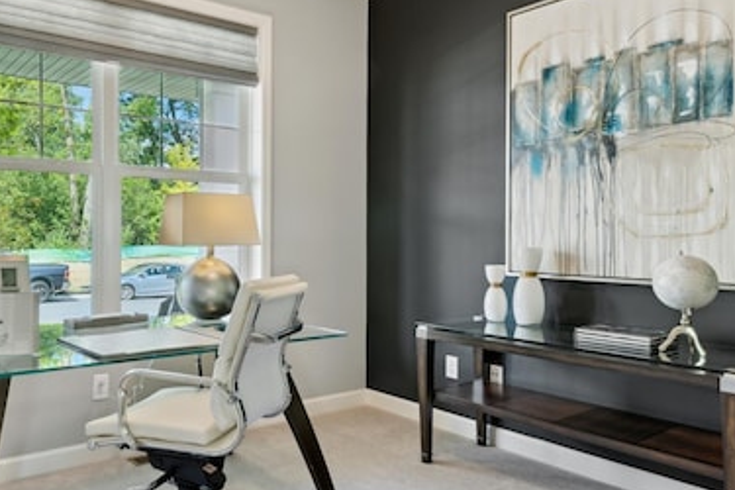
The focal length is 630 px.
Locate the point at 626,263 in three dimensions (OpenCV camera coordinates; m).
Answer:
(1.10, 0.08, 2.92)

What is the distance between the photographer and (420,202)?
385cm

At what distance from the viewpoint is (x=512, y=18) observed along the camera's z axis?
10.9 feet

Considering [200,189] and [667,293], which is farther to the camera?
[200,189]

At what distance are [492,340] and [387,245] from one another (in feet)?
4.50

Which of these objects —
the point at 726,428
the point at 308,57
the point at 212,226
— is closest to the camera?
the point at 726,428

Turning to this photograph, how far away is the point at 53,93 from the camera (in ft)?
9.34

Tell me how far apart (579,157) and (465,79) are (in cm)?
85

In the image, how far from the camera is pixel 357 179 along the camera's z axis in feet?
13.5

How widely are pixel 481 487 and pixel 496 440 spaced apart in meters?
0.56

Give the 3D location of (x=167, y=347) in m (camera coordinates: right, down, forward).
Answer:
(-0.67, 0.34, 2.02)

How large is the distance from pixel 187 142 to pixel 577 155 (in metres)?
1.98

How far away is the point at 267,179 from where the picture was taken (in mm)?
3600

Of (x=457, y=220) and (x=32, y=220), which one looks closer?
(x=32, y=220)

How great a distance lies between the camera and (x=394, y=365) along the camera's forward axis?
400cm

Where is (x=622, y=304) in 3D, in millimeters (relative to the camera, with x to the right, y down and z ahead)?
(1106, 264, 2988)

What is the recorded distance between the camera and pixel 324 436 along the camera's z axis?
3.46 m

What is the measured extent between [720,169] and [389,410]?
2.23 m

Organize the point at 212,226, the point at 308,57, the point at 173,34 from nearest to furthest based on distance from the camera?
1. the point at 212,226
2. the point at 173,34
3. the point at 308,57

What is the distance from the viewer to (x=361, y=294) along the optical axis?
4.16 m

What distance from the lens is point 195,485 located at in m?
1.83

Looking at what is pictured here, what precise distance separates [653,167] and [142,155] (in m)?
2.40

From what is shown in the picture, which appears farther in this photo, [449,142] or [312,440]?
[449,142]
